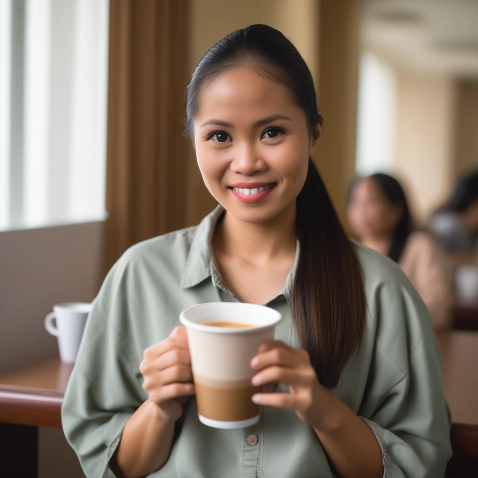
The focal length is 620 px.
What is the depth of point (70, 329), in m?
1.683
